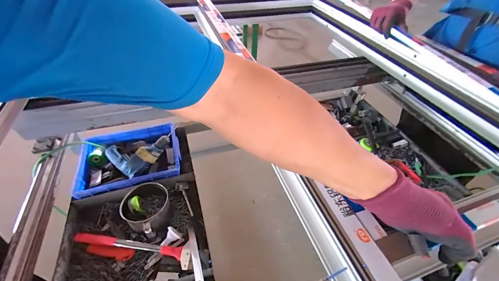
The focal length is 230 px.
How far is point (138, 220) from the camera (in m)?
0.706
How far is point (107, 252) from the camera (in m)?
0.673
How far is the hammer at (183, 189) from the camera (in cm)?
82.2
